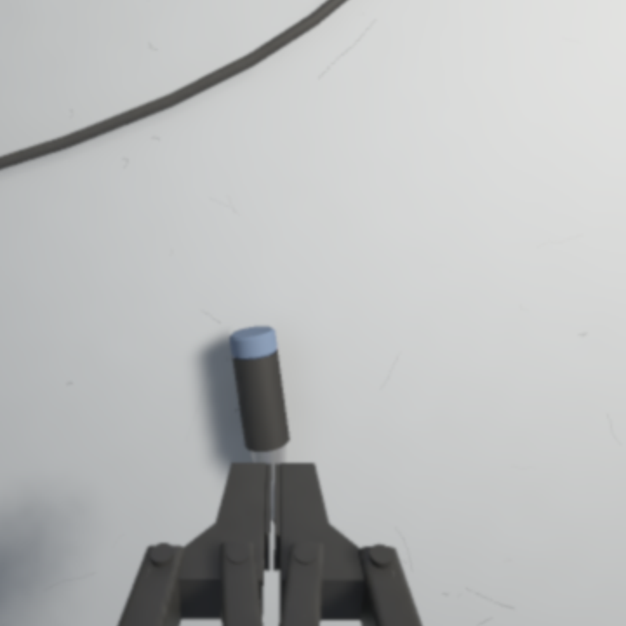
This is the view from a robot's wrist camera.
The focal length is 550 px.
Q: Report the depth value at the marker. I need it in millimetres. Roughly is fine. Format: JSON
A: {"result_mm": 213}
Q: How far laterally do the gripper fingers have to travel to be aligned with the marker, in millimetres? Roughly is fine. Format: JSON Count right as positive.
A: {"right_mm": -5}
